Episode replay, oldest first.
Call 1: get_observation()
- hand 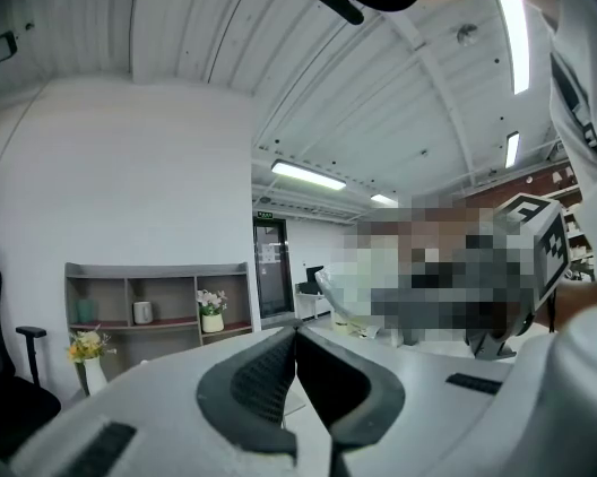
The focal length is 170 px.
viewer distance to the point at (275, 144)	6.9 feet
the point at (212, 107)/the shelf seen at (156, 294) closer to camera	the shelf seen at (156, 294)
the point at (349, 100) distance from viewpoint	4.9 feet
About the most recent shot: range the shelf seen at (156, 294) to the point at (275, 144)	7.0 feet
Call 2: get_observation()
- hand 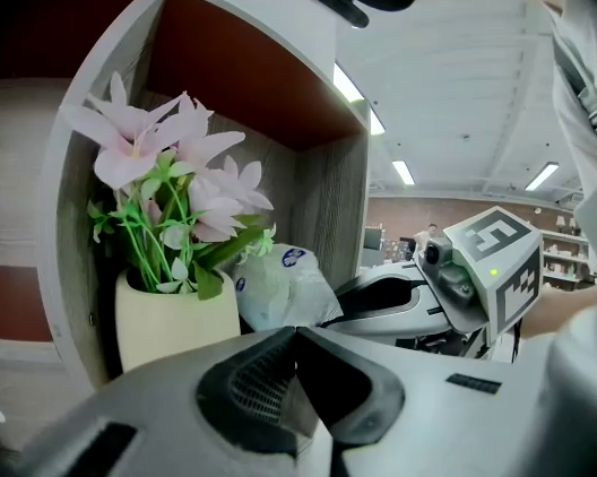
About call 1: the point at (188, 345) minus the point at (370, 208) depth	-11.2 feet
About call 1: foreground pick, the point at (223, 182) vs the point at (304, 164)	the point at (223, 182)
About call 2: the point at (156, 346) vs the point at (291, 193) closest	the point at (156, 346)
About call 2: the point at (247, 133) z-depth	0.7 feet
